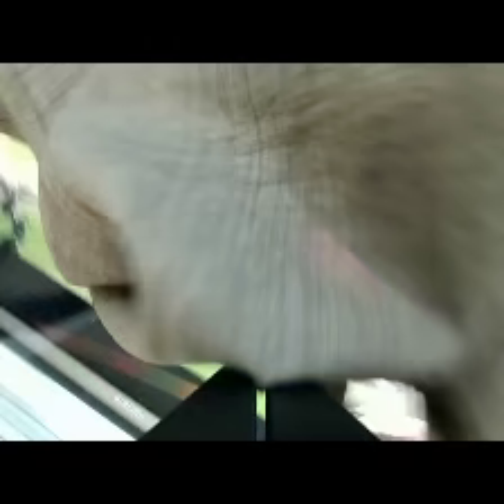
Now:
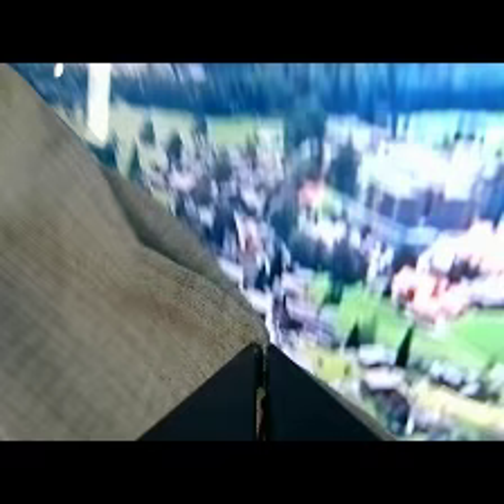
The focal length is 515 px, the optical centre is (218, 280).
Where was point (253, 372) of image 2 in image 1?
on the gripper
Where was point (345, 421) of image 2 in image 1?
on the gripper
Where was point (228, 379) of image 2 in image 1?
on the gripper
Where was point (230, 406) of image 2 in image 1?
on the gripper
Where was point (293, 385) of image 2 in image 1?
on the gripper
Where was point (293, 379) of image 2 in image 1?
on the gripper
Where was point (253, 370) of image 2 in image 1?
on the gripper
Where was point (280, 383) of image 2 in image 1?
on the gripper
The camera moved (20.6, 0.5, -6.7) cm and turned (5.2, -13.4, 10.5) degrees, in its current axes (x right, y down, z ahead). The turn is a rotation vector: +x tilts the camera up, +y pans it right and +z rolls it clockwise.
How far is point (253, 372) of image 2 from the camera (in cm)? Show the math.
Same point in image 1: it moves with the camera, so can't triangulate
Estimated depth ≈ 14.0 cm
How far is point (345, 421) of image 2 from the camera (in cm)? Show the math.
Same point in image 1: it moves with the camera, so can't triangulate
Estimated depth ≈ 11.0 cm
